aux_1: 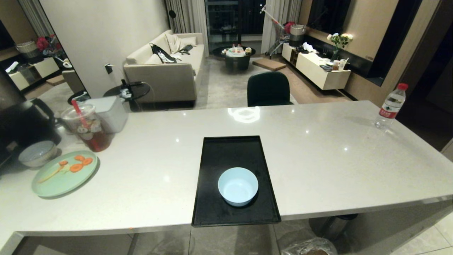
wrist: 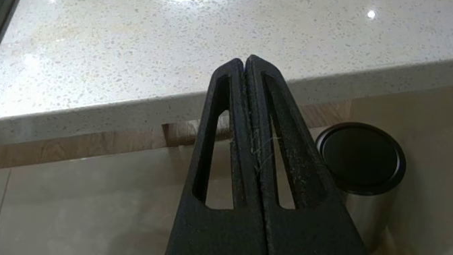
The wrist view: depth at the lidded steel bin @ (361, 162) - 0.984 metres.
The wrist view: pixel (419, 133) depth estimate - 0.944 metres.
